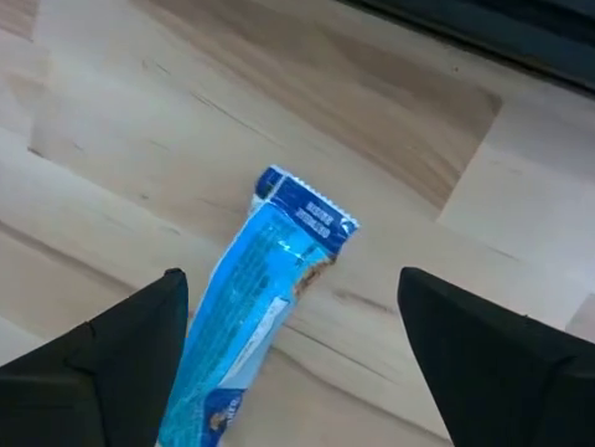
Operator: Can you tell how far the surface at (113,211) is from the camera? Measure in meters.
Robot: 0.164 m
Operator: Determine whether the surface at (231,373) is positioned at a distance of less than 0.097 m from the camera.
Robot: No
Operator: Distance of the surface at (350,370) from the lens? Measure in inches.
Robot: 6.4 in
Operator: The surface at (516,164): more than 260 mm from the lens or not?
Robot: No
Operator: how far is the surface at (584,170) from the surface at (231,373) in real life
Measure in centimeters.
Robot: 13.3 cm
